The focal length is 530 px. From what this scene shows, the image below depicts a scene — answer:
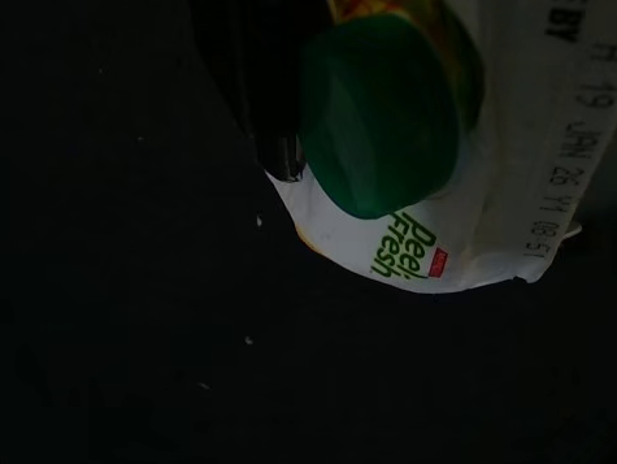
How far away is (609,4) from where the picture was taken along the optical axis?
7.9 cm

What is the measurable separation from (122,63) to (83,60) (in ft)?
0.113

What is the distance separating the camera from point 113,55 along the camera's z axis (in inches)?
16.04

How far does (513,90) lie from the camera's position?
86 mm

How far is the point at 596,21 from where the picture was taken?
8.1cm

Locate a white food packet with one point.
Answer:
(507, 156)

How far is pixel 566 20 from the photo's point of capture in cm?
8.1

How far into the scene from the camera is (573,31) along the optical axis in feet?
0.270

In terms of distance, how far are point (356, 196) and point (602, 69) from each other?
0.045 m

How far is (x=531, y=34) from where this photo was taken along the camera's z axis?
0.083 meters

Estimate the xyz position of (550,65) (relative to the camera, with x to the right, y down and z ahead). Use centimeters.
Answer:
(3.9, -2.7, 8.5)

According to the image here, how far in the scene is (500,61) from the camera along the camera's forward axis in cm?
8.5

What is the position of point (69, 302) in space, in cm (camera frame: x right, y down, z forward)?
(-17.8, 5.2, 38.9)
